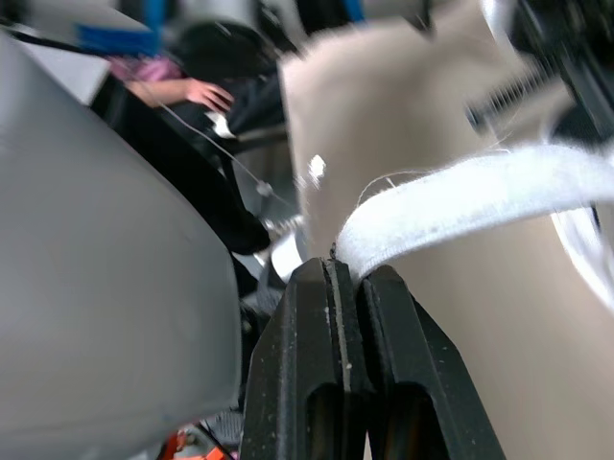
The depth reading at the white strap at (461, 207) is 76 mm.
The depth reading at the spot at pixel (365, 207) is 85 mm.
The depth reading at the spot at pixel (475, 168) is 77 mm.
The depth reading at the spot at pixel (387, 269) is 74 mm.
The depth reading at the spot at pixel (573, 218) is 163 mm.
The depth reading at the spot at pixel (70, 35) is 219 mm.
